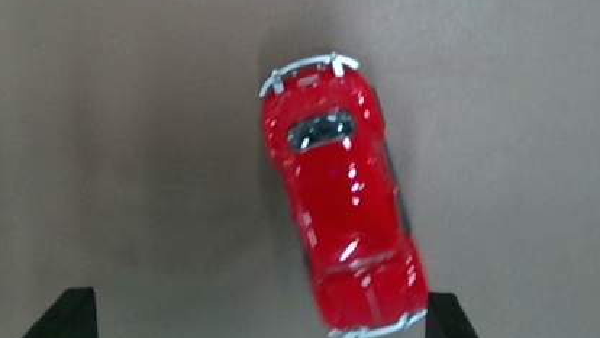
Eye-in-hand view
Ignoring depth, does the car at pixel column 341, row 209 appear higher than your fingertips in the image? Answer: Yes.
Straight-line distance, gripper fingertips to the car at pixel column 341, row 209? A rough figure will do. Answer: From the fingertips, the distance to the car at pixel column 341, row 209 comes to 5 cm.
